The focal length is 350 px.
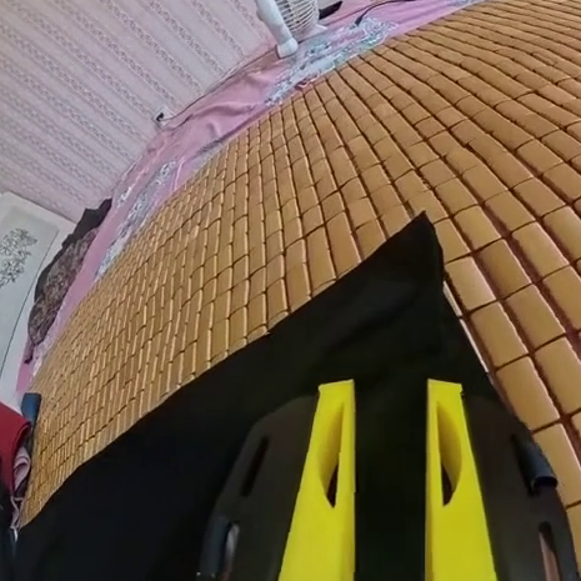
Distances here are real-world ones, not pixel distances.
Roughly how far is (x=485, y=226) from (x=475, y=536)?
0.209m

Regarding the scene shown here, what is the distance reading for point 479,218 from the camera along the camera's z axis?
8.64 inches

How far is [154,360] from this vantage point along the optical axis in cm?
43.4

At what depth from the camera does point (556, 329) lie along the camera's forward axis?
0.481 feet

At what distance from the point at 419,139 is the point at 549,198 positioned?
0.156 m

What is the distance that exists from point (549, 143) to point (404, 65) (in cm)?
30.8

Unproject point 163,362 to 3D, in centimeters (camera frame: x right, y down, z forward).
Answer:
(-15.5, 7.9, 41.1)

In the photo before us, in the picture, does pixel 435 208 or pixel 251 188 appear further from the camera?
pixel 251 188

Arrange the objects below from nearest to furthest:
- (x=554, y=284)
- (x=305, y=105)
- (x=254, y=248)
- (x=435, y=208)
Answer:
(x=554, y=284) < (x=435, y=208) < (x=254, y=248) < (x=305, y=105)

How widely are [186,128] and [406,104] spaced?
1011 mm

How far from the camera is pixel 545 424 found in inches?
4.97

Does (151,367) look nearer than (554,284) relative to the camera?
No

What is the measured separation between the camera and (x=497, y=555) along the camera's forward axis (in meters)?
0.045

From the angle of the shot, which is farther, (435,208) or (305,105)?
(305,105)

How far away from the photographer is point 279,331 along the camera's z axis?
0.280m

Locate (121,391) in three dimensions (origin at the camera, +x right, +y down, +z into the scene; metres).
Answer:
(-0.246, 0.128, 0.472)

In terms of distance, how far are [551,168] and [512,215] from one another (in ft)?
0.180

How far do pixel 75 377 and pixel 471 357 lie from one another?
0.766 m

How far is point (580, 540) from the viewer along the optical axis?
87 millimetres

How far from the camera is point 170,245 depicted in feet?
1.950

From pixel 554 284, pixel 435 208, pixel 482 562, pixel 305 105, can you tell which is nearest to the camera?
pixel 482 562

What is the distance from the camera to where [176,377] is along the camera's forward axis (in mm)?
366

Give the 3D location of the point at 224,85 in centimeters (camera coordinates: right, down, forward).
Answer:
(-28.0, -76.9, 125.9)
